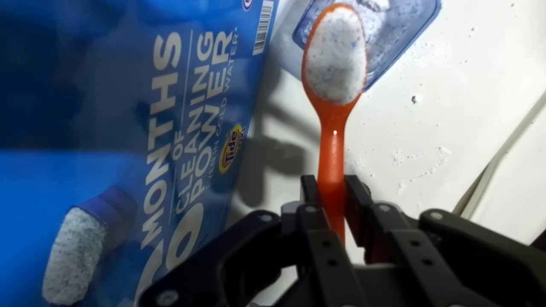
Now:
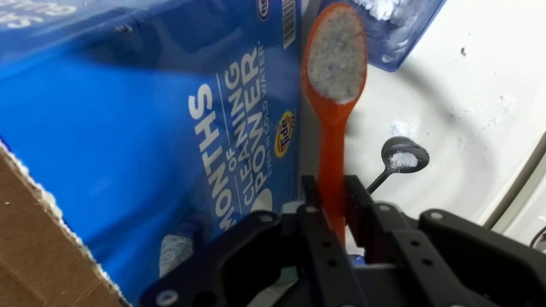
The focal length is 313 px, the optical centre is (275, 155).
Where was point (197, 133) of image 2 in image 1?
[153, 87]
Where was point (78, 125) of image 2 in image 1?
out of view
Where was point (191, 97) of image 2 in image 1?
[159, 38]
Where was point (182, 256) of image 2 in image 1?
[87, 248]
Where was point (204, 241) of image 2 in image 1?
[120, 240]
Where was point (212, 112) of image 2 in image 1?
[175, 73]
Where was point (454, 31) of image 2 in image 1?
[409, 78]
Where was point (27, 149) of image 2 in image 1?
out of view
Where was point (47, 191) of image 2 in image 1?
out of view
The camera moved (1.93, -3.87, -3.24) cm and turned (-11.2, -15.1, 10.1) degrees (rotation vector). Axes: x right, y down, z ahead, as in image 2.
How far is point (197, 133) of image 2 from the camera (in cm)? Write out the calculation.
In image 1: (153, 87)
Lens distortion: small
Corrected for the turn = (153, 87) rotated by (11.2, 15.1, -10.1) degrees = (222, 42)
Disparity in y = 42 - 133 = -91 px
Pixels from centre = 42 - 155 = -113 px
Depth = (focal length × move down - pixels from centre × move ahead) / disparity = (313 × (-3.87) - (-113) × (-3.24)) / (-91) = (-1211.31 - 366.12) / (-91) = -1577.43 / (-91) = 17.3 cm
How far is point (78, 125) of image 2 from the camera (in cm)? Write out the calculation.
In image 1: out of view, so can't triangulate
Depth ≈ 11.2 cm
